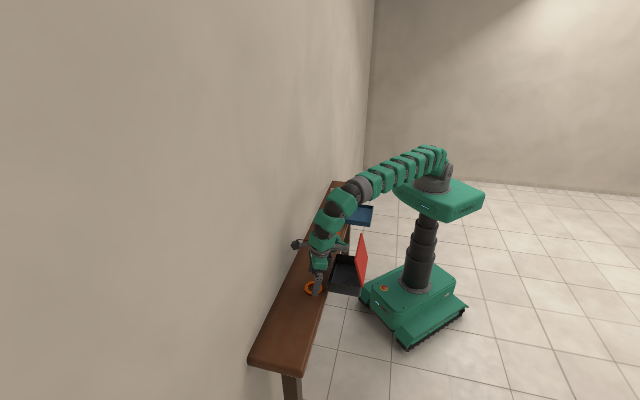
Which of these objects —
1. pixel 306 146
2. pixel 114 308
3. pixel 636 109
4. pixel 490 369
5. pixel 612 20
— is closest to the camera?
pixel 114 308

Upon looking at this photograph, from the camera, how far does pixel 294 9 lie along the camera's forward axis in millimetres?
909

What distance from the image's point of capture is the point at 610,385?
154.6 centimetres

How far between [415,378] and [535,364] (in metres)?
0.682

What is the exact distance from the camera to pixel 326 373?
160.5 centimetres

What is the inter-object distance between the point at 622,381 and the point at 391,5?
3292mm

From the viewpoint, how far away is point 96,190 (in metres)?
0.358

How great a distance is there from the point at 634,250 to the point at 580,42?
74.19 inches

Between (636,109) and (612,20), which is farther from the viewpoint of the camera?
(636,109)

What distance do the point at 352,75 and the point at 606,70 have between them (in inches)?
99.65

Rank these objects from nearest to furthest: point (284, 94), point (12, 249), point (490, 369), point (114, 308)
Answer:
point (12, 249), point (114, 308), point (284, 94), point (490, 369)

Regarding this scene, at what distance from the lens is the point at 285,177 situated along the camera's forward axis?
3.314ft

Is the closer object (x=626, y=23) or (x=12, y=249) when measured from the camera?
(x=12, y=249)

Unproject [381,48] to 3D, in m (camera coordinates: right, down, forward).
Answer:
(0.646, -1.590, 3.147)

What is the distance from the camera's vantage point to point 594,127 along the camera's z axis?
9.932 ft

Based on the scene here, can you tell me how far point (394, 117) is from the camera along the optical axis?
3455 millimetres

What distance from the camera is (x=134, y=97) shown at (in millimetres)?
394

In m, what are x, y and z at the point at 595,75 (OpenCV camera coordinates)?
(2.595, -1.173, 2.824)

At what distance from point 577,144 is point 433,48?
1.819 meters

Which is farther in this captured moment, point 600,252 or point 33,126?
point 600,252

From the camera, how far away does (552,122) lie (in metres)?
3.095

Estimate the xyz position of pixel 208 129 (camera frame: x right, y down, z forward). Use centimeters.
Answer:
(-20.8, -13.2, 56.0)

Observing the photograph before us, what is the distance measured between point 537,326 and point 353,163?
1.814 metres
